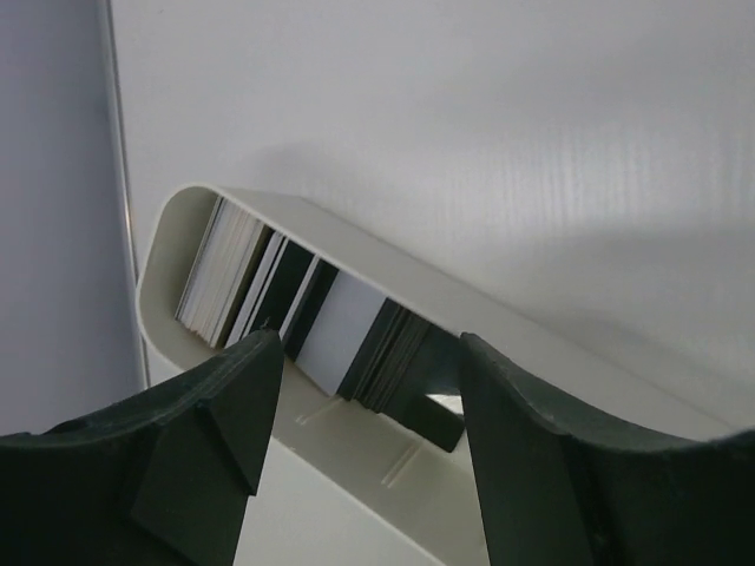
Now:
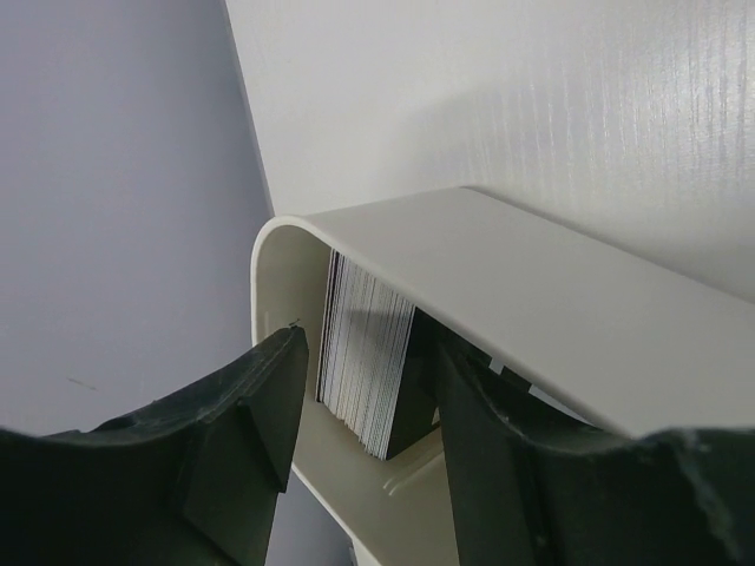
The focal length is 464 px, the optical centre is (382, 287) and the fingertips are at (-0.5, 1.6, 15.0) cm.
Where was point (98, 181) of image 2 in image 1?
out of view
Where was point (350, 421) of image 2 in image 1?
[202, 331]
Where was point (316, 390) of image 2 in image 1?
[176, 312]
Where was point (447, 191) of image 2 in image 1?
[291, 196]
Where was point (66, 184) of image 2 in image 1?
out of view
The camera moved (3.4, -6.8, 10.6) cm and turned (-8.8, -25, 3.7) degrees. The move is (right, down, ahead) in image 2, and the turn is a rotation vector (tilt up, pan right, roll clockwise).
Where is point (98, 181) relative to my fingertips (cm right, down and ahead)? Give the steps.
In image 1: out of view, so can't triangulate
Depth ≈ 27.6 cm
Right of the camera ≈ -17.2 cm
Down from the camera ≈ -6.4 cm
From the fingertips = (right, down, depth) − fingertips = (-17.2, -6.4, 27.6) − (-0.5, 1.6, 15.0) = (-16.7, -8.0, 12.6) cm
Would closing now pinch that exact spot? no
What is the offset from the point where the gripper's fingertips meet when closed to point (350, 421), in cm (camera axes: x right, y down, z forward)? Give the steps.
In image 1: (202, 331)
Lens distortion: small
With the camera's turn undone = (202, 331) rotated by (8.8, 25, -3.7) degrees = (414, 262)
Parallax in y = 262 − 421 = -159 px
Pixels from centre = 262 − 287 = -25 px
Depth = (focal length × move down − pixels from centre × move ahead) ÷ parallax = (464 × (-6.8) − (-25) × 10.6) ÷ (-159) = (-3155.2 − (-265)) ÷ (-159) = -2890.2 ÷ (-159) = 18.2 cm
Right of the camera = (x − centre x) × depth ÷ focal length = (350 − 382) × 18.2 ÷ 464 = -1.3 cm
Down from the camera = (y − centre y) × depth ÷ focal length = (421 − 287) × 18.2 ÷ 464 = 5.3 cm
From the fingertips = (right, down, depth) − fingertips = (-1.3, 5.3, 18.2) − (-0.5, 1.6, 15.0) = (-0.8, 3.7, 3.2) cm
Would closing now pinch that exact spot? no
